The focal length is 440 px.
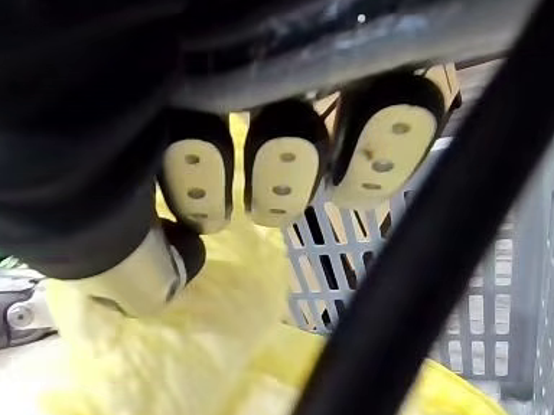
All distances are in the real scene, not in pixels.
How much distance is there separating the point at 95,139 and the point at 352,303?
40mm

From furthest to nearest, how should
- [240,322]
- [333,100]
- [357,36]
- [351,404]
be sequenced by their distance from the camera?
[240,322] > [333,100] > [357,36] > [351,404]

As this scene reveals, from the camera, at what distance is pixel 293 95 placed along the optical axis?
79 millimetres

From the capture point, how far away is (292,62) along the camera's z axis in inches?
2.86

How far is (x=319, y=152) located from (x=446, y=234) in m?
0.046

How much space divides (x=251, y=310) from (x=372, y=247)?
0.526 ft

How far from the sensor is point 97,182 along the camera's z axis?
0.065 meters

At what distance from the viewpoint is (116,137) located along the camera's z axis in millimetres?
61

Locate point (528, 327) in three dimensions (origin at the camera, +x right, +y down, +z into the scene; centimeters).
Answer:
(16.7, 8.2, 32.5)

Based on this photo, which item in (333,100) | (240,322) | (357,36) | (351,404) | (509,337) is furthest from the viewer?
(509,337)

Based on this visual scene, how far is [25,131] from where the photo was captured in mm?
52

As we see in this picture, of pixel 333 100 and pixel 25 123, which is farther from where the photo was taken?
pixel 333 100

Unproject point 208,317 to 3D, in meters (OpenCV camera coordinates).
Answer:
(-0.025, 0.041, 0.156)

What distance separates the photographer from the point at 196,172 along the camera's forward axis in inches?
3.71

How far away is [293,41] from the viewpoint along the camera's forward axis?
0.070m

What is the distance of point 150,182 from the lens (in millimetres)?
77

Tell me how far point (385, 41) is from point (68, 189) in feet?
0.170

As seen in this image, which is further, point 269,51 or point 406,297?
point 269,51

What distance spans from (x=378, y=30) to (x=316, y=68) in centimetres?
1.0

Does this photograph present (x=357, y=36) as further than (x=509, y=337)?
No

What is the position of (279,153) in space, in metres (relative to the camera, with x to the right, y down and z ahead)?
(0.000, -0.011, 0.093)

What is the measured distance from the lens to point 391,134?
9.0 centimetres
